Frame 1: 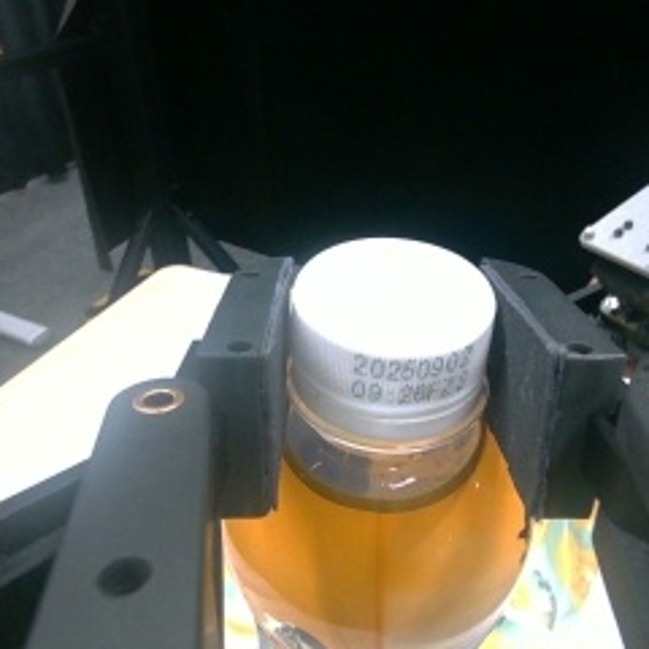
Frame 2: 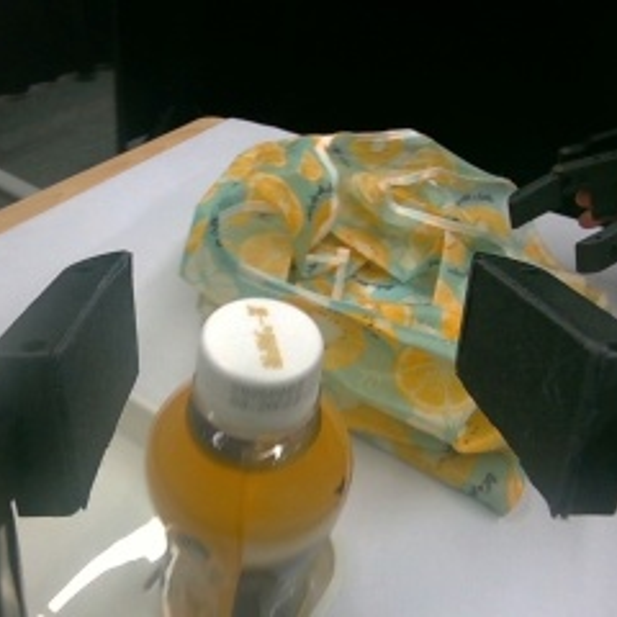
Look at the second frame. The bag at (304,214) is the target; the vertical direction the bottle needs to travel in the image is up.
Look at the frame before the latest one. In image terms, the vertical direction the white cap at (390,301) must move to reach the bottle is down.
